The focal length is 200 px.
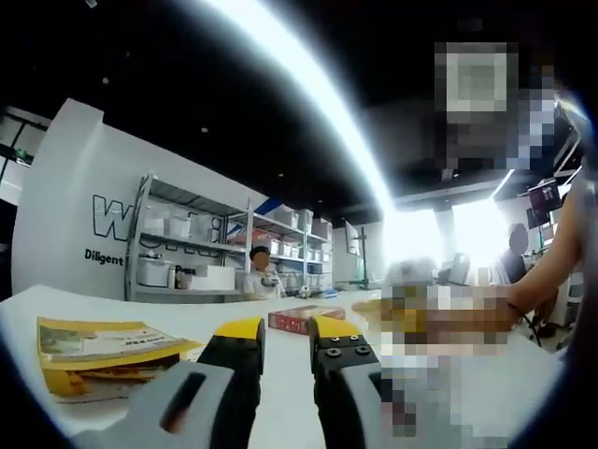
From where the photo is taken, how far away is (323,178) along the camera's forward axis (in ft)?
12.82

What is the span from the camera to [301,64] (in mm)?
1361

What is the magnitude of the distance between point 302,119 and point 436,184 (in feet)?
12.30

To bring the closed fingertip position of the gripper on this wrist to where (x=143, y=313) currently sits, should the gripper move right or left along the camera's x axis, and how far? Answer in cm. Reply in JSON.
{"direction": "left", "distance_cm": 51.6}

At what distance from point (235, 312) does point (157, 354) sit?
641 mm

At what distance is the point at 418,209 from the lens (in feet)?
15.23

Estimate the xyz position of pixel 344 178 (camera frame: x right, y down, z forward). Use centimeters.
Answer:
(102.9, -99.5, 391.0)

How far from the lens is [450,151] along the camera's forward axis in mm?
2498

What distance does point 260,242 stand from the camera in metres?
3.75

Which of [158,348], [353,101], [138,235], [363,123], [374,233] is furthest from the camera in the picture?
[374,233]

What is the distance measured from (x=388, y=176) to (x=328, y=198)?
1605 mm

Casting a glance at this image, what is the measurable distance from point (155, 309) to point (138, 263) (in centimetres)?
139.9

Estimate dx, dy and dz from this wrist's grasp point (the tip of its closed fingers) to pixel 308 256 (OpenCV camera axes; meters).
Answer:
(0.323, 0.639, 4.296)

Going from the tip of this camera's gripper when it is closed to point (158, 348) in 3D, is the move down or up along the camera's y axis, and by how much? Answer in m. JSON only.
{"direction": "down", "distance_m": 0.116}

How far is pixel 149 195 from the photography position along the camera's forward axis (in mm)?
2075

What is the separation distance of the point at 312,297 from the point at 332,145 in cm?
240.4

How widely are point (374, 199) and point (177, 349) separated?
17.352 ft

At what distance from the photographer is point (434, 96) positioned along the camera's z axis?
164.7 cm

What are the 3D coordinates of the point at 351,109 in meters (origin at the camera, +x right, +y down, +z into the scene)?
(0.760, -1.544, 2.207)

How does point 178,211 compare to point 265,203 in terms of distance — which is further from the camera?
point 265,203

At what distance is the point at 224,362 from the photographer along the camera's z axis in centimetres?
6.1

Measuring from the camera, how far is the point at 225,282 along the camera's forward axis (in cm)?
231.8

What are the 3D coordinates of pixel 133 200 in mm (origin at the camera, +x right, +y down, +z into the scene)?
(-2111, -334, 1912)

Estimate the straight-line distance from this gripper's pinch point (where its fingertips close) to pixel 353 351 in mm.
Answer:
61

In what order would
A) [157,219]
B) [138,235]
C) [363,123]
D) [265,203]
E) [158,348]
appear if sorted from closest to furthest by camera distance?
[158,348] → [138,235] → [157,219] → [363,123] → [265,203]

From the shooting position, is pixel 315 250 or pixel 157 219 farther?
pixel 315 250
